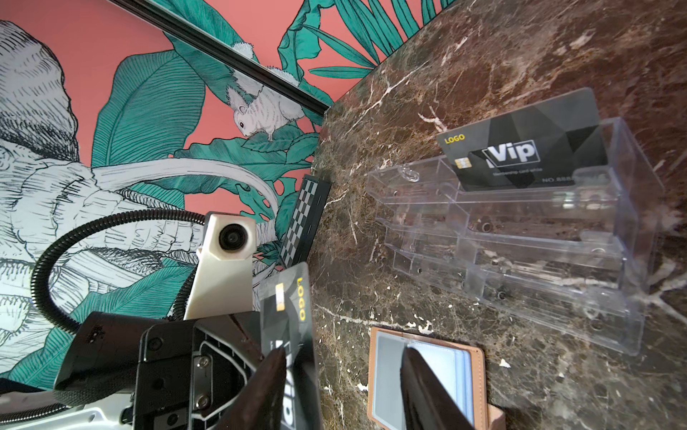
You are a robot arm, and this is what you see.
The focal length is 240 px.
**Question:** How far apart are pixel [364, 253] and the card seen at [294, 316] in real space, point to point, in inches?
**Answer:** 12.9 in

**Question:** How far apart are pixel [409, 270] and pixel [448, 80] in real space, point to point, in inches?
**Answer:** 10.3 in

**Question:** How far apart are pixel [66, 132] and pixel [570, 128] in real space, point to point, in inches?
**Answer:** 34.2 in

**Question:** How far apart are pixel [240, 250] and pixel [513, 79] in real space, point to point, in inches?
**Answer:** 12.8 in

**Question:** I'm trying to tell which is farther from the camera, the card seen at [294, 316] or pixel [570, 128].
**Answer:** Pixel [570, 128]

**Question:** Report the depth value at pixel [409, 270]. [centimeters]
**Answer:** 32.3 cm

